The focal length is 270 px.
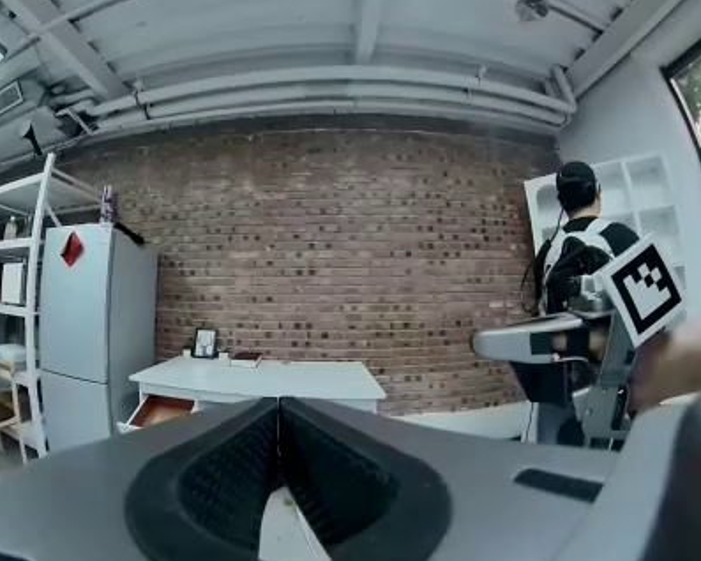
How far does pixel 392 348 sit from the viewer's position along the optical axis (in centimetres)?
179.7

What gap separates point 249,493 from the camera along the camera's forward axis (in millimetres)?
78

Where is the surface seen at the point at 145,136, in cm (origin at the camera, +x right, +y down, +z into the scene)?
(-163.7, -123.2, 161.3)

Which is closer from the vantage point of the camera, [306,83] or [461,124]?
[306,83]

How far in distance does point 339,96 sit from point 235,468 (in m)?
2.10

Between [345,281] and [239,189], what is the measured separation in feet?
3.23

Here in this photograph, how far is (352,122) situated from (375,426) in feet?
7.16

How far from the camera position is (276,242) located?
1721 millimetres

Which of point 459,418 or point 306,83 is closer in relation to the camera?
point 306,83

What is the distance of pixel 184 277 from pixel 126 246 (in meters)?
0.51

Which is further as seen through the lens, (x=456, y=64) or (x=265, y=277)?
(x=456, y=64)

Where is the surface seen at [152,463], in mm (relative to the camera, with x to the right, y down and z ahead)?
(-48, 49, 49)

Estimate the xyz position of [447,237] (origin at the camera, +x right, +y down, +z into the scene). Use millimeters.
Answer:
(691, -298, 1916)

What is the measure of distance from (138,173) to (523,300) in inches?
124.00

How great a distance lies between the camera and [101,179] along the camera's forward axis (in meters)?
1.52

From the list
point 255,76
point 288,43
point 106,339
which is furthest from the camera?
point 288,43

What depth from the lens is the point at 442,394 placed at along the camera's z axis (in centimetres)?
183.7

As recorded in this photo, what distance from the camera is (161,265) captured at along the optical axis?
5.157 ft

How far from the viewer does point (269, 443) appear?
0.10 metres

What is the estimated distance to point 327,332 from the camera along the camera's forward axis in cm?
173.5

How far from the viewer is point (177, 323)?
1.57 metres

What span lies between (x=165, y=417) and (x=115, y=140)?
7.595 ft

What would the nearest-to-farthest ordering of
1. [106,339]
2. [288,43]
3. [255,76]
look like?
[106,339] < [255,76] < [288,43]
